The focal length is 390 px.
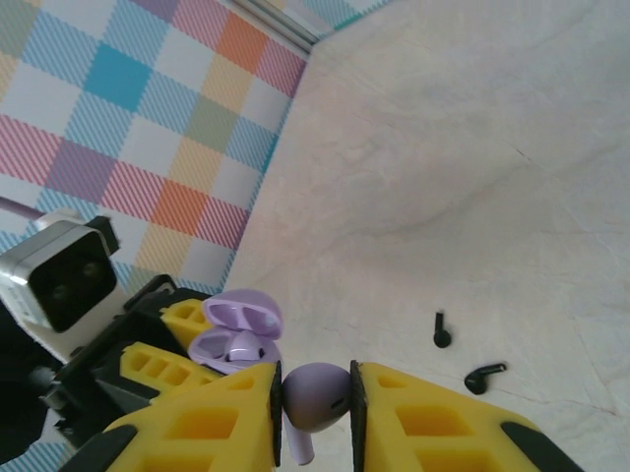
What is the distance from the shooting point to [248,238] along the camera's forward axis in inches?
28.81

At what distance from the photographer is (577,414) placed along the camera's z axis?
23.6 centimetres

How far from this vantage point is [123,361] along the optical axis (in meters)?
0.190

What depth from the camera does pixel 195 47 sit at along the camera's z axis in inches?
28.50

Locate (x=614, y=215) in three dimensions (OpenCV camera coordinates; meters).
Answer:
(0.202, -0.014, 0.254)

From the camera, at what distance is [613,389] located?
0.743ft

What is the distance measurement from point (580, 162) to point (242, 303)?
266 millimetres

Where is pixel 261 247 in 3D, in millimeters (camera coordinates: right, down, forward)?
(-85, 17, 675)

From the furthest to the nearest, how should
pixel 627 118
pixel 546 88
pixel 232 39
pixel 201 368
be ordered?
pixel 232 39 > pixel 546 88 > pixel 627 118 > pixel 201 368

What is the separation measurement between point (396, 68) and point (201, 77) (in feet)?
1.311

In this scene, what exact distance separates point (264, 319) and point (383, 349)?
8.95 inches

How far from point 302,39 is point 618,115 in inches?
26.31

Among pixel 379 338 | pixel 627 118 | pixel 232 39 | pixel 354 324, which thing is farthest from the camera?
pixel 232 39

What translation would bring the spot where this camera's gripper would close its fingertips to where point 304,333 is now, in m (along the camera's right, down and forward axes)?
(-0.009, 0.088, 0.399)

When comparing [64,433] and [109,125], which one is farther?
[109,125]

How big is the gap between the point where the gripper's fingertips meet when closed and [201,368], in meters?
0.108

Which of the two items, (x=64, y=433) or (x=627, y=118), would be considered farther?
(x=627, y=118)

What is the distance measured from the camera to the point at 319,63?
0.726 meters

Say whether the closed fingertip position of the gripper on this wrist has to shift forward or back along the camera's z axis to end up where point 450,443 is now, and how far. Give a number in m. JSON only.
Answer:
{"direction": "back", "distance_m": 0.036}

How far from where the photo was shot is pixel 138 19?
0.671 m

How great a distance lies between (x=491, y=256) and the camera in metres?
0.317

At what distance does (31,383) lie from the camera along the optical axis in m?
0.261

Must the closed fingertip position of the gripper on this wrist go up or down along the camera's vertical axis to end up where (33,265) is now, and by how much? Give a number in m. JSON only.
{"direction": "up", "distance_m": 0.023}

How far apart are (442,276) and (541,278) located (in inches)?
3.40

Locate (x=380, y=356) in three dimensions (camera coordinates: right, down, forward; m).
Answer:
(0.069, 0.117, 0.378)

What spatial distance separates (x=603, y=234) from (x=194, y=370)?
0.269 m
